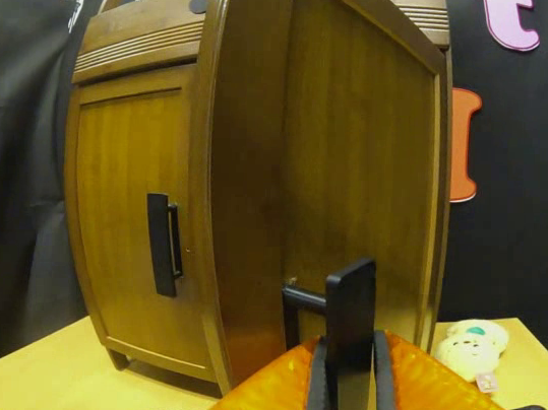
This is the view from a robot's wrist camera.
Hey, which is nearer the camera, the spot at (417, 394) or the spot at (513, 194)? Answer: The spot at (417, 394), I think.
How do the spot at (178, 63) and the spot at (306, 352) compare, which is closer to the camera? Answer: The spot at (306, 352).
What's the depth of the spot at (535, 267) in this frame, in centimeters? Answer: 67.9 centimeters.
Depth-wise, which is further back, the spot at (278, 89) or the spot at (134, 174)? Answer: I think the spot at (134, 174).
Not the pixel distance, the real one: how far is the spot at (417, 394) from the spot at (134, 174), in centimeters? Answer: It comes to 46.6 centimeters.
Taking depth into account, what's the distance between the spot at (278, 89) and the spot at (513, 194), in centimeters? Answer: It's about 82.6 centimeters.
